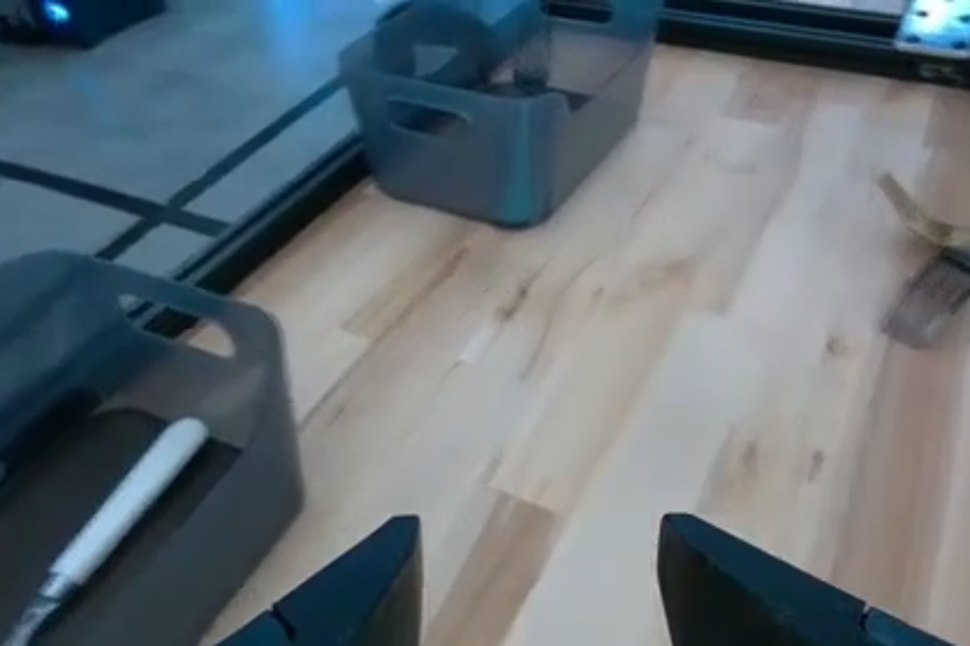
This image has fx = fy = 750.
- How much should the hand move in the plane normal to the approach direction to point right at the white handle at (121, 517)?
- It's 14.9 cm to the left and 8.2 cm down in the gripper's frame.
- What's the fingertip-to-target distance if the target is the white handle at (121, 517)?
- It's 23.8 cm.
